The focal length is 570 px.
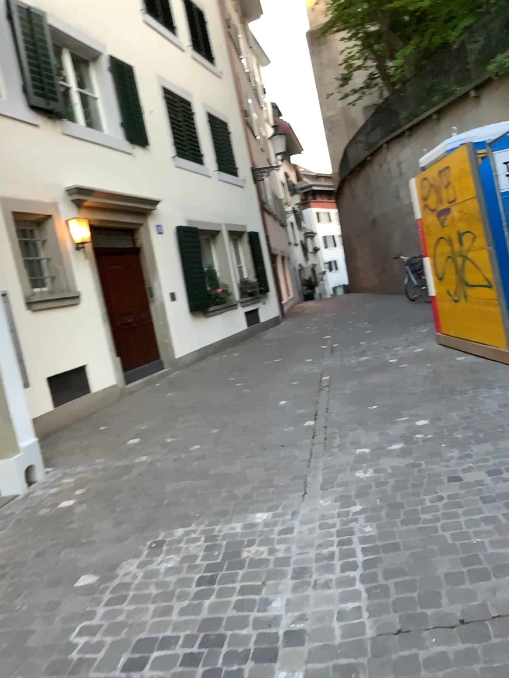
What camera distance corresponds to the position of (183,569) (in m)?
2.78

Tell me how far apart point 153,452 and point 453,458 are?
250cm

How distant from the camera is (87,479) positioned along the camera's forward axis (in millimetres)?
4402

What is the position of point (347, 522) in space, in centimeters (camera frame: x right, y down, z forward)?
(49, 98, 293)

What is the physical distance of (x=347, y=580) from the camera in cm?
241

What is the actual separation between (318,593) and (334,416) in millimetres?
2688

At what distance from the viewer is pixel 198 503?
3.58m

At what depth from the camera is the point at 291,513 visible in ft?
10.4

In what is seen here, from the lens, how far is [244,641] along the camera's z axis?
216cm

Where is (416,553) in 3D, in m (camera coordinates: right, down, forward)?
(0.71, 0.97, 2.48)

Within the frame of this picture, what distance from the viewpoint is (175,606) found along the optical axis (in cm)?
247

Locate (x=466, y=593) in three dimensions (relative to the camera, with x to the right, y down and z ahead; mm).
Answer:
(803, 985, 2135)

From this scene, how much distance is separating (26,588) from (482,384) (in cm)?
384

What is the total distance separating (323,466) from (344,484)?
0.40 m

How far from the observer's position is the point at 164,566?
112 inches

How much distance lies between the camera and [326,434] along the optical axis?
4.52m
